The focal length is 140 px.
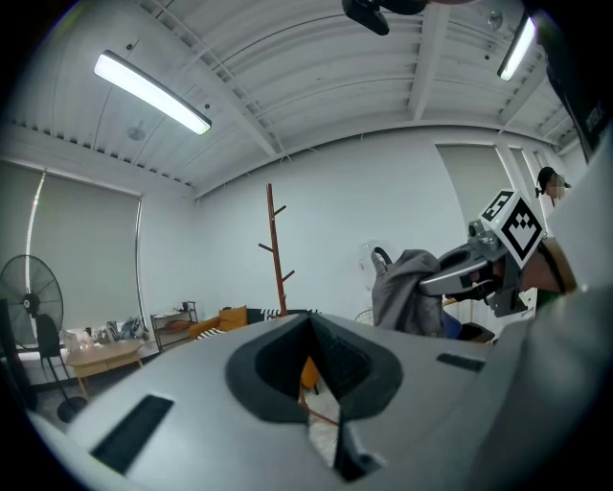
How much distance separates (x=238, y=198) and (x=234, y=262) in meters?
1.00

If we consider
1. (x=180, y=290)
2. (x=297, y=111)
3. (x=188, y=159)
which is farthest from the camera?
(x=180, y=290)

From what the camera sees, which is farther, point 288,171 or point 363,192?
point 288,171

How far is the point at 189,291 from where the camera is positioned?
2.02m

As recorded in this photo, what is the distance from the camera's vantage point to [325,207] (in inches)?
65.64

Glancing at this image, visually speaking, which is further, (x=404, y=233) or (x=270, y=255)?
(x=270, y=255)

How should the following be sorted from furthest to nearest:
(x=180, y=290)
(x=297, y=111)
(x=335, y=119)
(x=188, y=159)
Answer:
1. (x=180, y=290)
2. (x=188, y=159)
3. (x=335, y=119)
4. (x=297, y=111)

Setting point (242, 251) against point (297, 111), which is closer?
point (297, 111)

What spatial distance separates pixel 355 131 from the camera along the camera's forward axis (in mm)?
1483

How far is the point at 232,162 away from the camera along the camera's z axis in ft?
6.35

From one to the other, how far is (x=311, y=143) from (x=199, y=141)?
146.6cm

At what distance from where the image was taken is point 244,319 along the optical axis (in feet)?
5.71

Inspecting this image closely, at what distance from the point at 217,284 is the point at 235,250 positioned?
68.2 centimetres

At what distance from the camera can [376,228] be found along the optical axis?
4.801ft

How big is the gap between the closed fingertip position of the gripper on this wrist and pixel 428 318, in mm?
187

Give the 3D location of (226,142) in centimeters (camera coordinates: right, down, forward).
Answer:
(-107.8, -135.5, 152.4)

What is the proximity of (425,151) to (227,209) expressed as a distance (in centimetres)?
299.3

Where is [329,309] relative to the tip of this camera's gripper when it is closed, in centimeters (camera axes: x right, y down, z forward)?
(22.9, 68.0, 143.7)

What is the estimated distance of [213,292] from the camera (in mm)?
2131

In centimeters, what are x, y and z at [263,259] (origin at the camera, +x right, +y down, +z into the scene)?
(-59.1, 19.7, 187.8)

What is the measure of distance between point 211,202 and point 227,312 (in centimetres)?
193.5

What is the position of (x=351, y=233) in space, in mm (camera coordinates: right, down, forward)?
(483, -123, 1544)

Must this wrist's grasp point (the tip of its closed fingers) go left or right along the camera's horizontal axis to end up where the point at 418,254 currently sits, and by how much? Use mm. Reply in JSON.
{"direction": "right", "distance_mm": 177}

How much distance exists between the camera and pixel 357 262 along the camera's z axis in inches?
58.92

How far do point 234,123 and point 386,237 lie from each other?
2.16 m

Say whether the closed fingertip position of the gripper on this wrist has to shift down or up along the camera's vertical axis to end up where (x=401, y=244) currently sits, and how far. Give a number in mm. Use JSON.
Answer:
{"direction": "up", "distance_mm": 60}

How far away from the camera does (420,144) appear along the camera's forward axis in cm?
134.0
